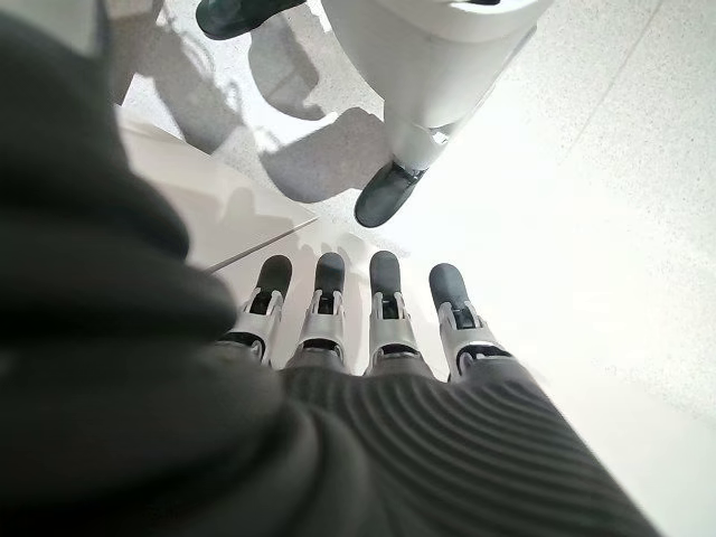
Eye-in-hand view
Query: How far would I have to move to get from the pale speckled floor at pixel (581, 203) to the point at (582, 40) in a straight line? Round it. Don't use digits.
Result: Twenty-four centimetres
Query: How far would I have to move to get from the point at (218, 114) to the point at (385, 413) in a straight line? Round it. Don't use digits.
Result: Fifty-eight centimetres
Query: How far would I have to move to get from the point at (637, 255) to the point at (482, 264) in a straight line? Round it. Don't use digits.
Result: Twenty-four centimetres
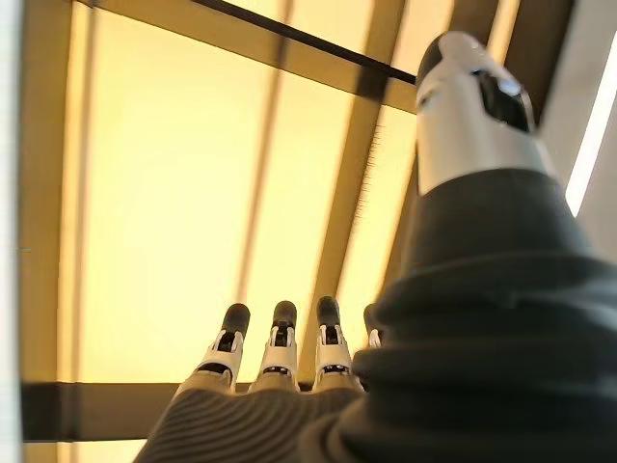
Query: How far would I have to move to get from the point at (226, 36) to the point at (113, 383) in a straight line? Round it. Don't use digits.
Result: Fifty-two centimetres
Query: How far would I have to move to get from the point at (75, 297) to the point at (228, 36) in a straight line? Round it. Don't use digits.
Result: Forty centimetres
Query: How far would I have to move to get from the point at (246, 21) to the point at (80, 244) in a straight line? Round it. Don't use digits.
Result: Thirty-five centimetres
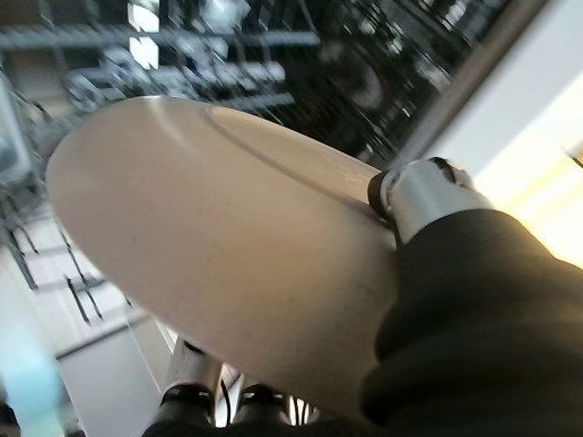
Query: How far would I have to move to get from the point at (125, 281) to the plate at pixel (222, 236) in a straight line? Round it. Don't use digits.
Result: Three centimetres
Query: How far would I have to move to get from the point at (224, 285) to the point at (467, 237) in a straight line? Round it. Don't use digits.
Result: Six centimetres
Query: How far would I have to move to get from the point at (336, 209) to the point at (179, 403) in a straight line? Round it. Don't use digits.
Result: Seven centimetres
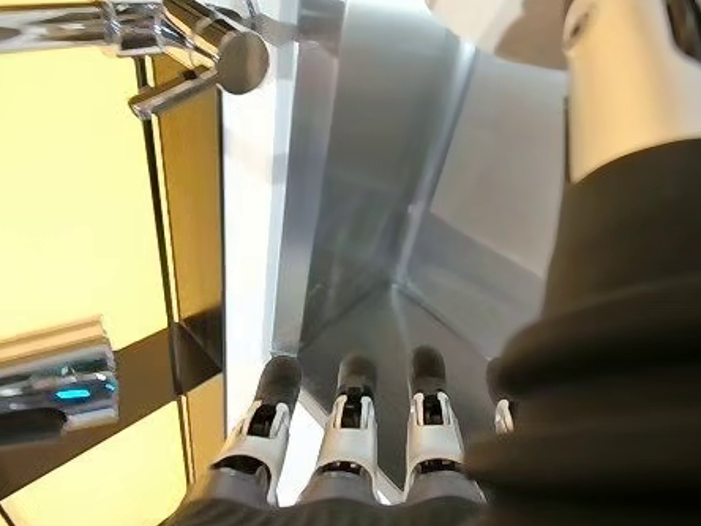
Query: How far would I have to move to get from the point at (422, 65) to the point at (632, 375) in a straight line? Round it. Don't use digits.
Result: Forty-two centimetres
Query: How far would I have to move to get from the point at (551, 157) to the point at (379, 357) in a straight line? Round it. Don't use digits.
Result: Thirty-one centimetres
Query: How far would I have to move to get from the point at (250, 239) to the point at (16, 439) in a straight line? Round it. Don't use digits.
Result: Thirty-five centimetres
